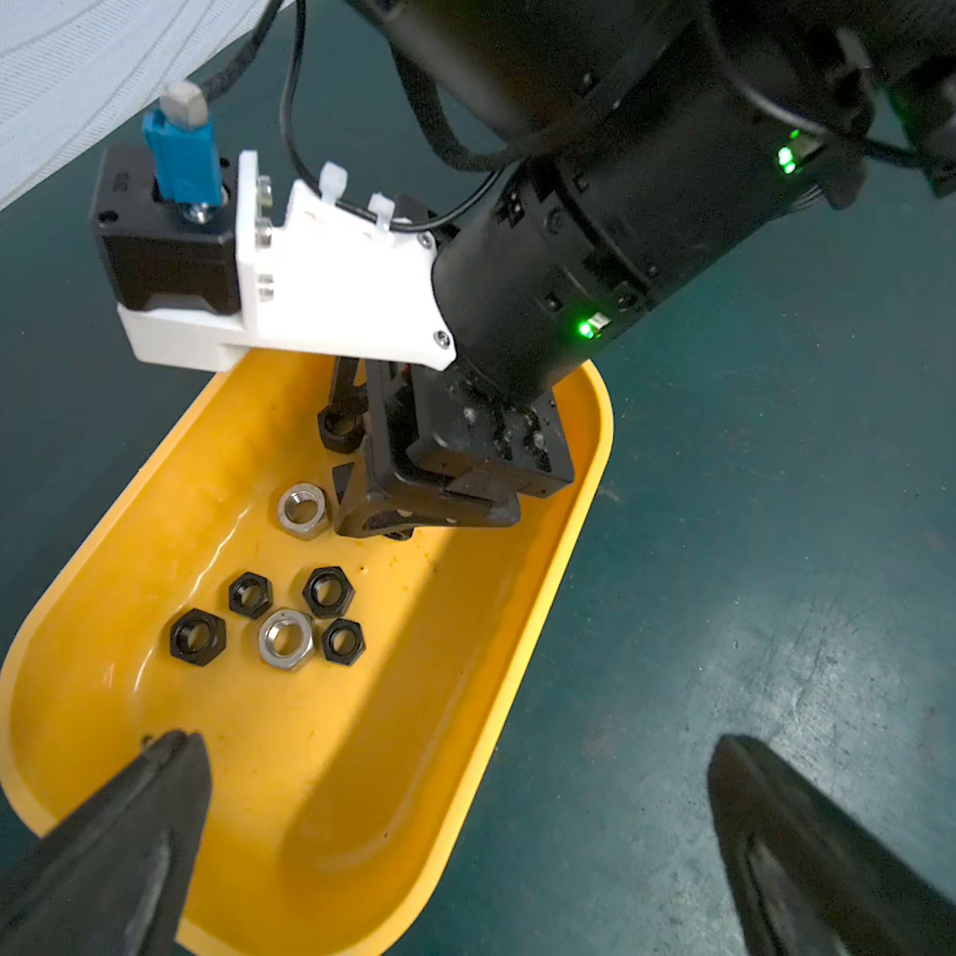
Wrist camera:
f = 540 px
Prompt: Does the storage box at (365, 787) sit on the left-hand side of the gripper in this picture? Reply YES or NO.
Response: YES

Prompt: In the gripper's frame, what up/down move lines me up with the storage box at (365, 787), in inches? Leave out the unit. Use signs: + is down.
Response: 5

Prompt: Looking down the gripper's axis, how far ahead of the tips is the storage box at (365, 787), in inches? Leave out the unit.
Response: 3

